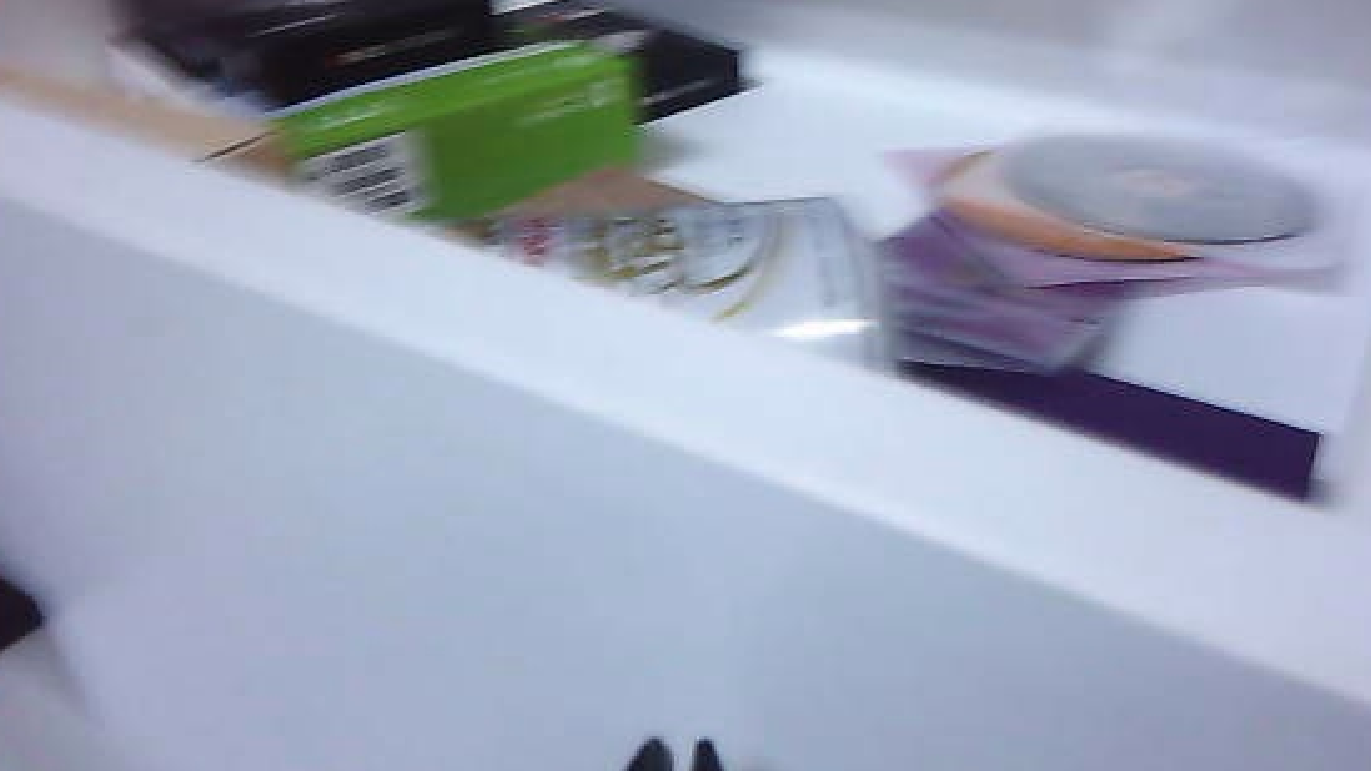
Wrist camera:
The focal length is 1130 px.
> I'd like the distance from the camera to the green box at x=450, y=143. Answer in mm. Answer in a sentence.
Seen from the camera, the green box at x=450, y=143 lies at a depth of 407 millimeters.
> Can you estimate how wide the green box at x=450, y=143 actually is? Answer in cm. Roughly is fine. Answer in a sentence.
Edge to edge, the green box at x=450, y=143 spans 6 centimeters.
